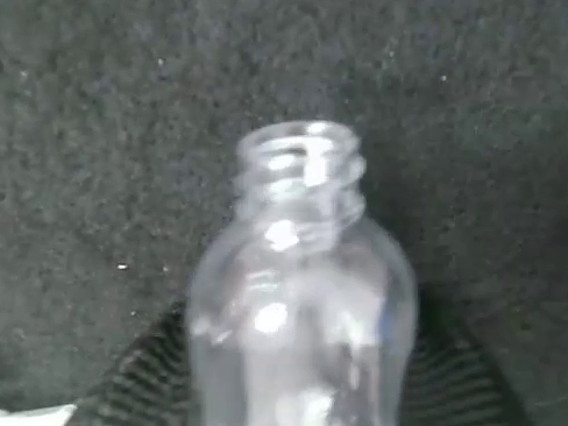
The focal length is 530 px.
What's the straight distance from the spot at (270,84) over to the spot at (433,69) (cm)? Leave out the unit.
3.1

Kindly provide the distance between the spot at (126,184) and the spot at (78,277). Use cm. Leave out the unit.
3.1

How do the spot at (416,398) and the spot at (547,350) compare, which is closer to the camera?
spot at (416,398)

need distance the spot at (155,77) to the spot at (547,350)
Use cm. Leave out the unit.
10.7

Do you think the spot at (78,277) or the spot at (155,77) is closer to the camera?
spot at (155,77)

